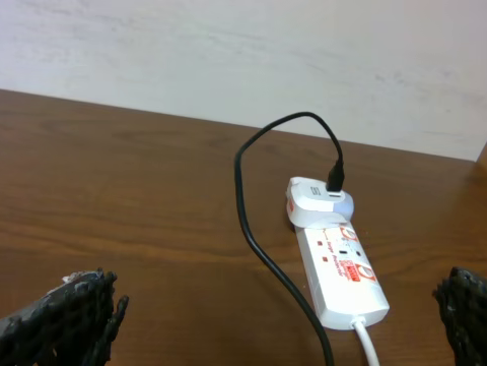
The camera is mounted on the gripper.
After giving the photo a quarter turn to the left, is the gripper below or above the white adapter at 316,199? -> Below.
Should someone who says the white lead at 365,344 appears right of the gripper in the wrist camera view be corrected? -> No.
